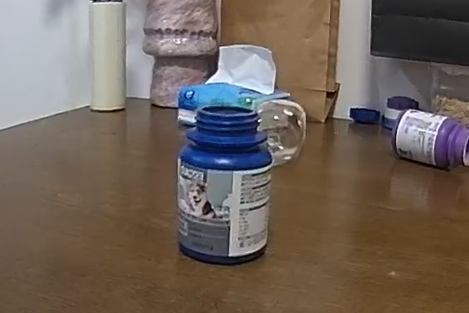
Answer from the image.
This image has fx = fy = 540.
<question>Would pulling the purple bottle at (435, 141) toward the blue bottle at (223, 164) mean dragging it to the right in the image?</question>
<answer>No</answer>
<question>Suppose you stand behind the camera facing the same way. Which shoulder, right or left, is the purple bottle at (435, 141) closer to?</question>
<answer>Right</answer>
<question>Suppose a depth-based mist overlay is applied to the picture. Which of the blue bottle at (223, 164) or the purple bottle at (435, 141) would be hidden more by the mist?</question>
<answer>The purple bottle</answer>
